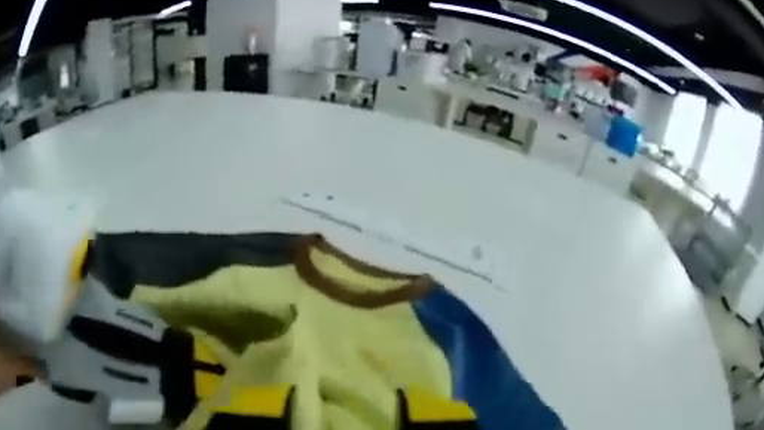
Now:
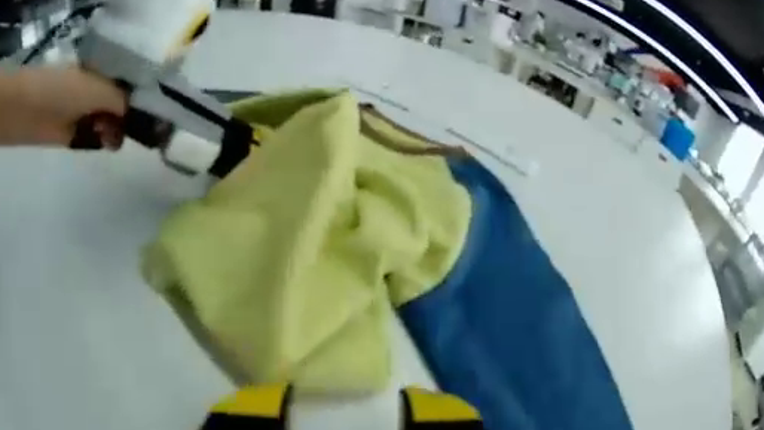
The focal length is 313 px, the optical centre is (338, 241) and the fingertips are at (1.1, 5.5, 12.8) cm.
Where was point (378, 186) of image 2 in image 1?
[347, 402]
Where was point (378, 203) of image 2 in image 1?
[351, 425]
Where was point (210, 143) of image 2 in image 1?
[150, 402]
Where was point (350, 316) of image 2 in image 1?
out of view
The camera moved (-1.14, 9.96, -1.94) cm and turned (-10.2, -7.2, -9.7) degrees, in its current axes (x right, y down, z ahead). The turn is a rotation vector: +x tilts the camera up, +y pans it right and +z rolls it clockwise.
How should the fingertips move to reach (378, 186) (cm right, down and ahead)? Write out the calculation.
Match in image 1: (347, 402)
Lens distortion: too large to triangulate
Estimated depth: about 19.4 cm
Right of the camera = (x - centre x) * depth / focal length = (378 - 338) * 19.4 / 313 = 2.5 cm
Down from the camera = (y - centre y) * depth / focal length = (186 - 241) * 19.4 / 313 = -3.4 cm
Offset = (right, down, depth) - fingertips = (2.5, -3.4, 19.4) - (1.1, 5.5, 12.8) = (1.4, -8.9, 6.6) cm
Would the fingertips close on that exact spot? no
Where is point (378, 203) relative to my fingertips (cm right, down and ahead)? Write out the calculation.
Match in image 1: (351, 425)
Lens distortion: too large to triangulate
Estimated depth: about 18.3 cm
Right of the camera = (x - centre x) * depth / focal length = (378 - 338) * 18.3 / 313 = 2.3 cm
Down from the camera = (y - centre y) * depth / focal length = (203 - 241) * 18.3 / 313 = -2.2 cm
Offset = (right, down, depth) - fingertips = (2.3, -2.2, 18.3) - (1.1, 5.5, 12.8) = (1.2, -7.7, 5.5) cm
Would the fingertips close on that exact spot? no
